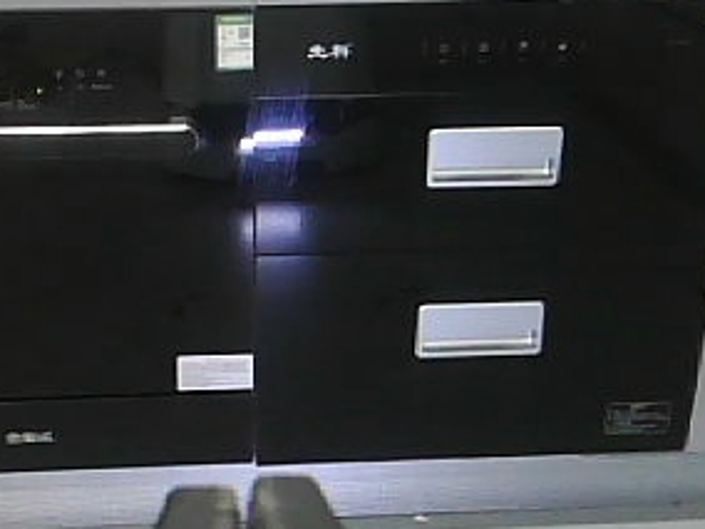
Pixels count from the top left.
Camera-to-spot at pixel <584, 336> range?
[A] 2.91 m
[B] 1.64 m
B
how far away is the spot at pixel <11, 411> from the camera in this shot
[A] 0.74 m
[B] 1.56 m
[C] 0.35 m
B
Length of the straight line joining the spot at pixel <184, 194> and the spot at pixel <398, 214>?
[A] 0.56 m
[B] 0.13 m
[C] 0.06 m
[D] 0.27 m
D
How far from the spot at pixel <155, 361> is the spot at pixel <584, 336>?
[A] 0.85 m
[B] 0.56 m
B
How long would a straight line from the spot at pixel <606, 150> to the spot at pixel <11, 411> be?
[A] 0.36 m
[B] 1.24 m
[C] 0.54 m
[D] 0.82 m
D
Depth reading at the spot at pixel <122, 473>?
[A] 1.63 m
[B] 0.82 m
A
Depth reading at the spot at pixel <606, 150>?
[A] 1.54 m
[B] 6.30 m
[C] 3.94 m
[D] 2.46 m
A
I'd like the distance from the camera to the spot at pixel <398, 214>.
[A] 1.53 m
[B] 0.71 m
A
